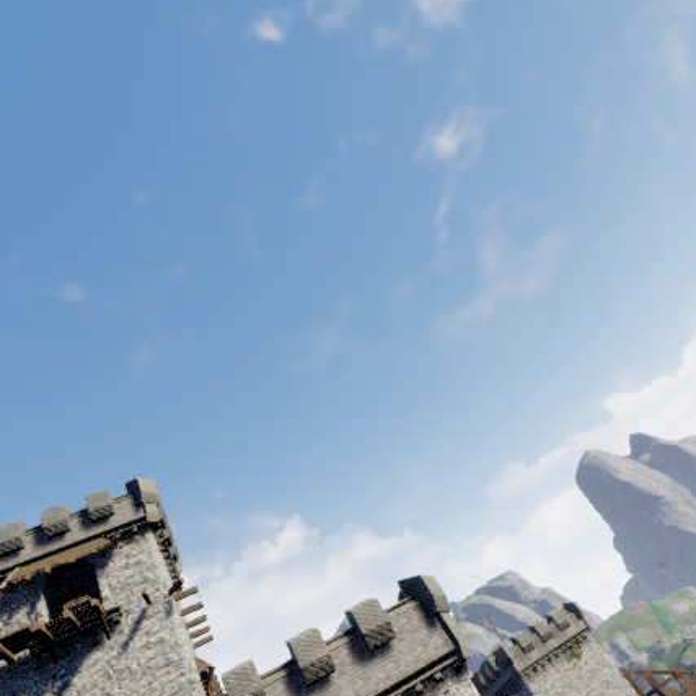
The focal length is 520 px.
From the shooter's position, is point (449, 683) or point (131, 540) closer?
point (449, 683)

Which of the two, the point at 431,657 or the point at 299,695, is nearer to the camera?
the point at 299,695

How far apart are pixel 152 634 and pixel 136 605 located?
6.59 ft

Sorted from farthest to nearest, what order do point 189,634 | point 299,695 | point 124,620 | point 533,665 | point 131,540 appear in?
point 533,665 > point 189,634 > point 131,540 > point 124,620 > point 299,695

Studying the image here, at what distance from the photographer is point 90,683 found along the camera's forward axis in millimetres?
24565

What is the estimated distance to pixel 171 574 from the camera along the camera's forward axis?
3490cm

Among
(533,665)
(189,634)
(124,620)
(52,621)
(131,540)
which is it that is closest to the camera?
(52,621)

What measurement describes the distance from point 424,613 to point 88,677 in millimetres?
17451

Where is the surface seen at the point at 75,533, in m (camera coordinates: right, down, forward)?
(-16.48, 11.59, 30.15)

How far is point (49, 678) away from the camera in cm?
2458

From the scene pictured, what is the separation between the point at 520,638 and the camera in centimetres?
5193

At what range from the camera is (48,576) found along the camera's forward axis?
2855cm

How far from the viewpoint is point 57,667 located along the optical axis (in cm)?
2501

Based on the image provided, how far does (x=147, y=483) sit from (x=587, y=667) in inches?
1904

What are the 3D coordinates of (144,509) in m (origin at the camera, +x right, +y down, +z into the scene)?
(-12.87, 10.55, 31.64)

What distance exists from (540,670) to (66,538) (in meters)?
47.2

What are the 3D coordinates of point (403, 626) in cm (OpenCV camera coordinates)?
(246, 1288, 2245)

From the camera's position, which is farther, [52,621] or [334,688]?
[52,621]

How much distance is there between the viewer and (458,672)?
2147cm

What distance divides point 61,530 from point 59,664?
24.6ft

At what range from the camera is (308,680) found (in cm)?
2021

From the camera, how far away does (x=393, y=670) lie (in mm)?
21024

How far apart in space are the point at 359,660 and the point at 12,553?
21.5m
